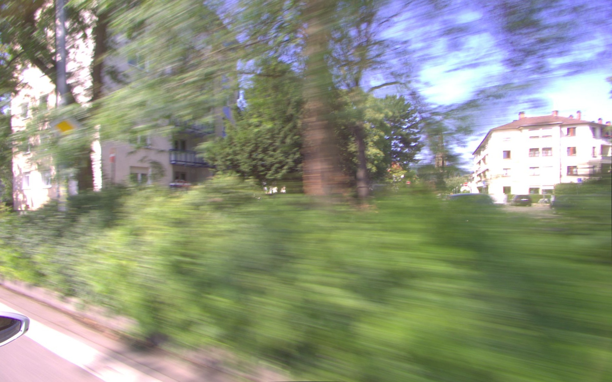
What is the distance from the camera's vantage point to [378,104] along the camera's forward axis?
1779 mm

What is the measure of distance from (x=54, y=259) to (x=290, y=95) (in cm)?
469

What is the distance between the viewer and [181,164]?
2625cm

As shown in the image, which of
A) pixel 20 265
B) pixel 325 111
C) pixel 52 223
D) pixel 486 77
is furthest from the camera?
pixel 52 223

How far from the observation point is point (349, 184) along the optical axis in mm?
37348

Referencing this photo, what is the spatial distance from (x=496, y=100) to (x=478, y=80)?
0.52ft

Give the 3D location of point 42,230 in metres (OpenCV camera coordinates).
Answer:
(-4.43, 0.55, 5.25)

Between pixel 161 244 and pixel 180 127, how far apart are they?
13.2 m

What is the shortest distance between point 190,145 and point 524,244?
28.1 meters

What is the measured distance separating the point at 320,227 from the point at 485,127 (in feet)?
5.18

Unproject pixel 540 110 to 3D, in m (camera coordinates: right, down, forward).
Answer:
(4.18, -1.49, 5.60)

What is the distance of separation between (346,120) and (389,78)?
29.1 inches

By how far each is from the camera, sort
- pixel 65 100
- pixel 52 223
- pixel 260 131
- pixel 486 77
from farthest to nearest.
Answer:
1. pixel 260 131
2. pixel 52 223
3. pixel 65 100
4. pixel 486 77

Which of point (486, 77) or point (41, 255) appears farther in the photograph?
point (41, 255)

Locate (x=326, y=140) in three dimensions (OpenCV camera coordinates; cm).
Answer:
(29, -77, 445)

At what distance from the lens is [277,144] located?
21.7m

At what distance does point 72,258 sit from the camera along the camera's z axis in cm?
459

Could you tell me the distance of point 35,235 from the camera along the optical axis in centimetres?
519

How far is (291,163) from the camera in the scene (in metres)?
21.9

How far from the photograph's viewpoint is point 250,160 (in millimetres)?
22095

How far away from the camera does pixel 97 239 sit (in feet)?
14.1

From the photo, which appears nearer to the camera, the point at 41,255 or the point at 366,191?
the point at 41,255

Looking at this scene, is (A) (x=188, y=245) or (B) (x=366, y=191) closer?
(A) (x=188, y=245)
